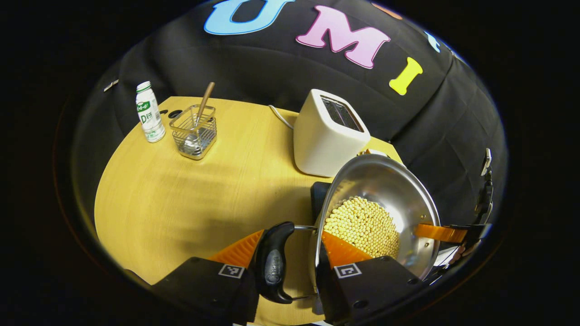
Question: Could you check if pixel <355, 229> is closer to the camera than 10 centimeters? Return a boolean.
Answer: false

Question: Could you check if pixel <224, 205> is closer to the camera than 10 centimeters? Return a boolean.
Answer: false

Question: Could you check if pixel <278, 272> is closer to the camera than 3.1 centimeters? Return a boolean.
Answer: false

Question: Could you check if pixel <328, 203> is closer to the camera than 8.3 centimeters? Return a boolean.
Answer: false

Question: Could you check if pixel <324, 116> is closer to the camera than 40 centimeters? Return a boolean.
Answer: true

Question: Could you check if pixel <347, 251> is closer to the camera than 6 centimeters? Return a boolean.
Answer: false

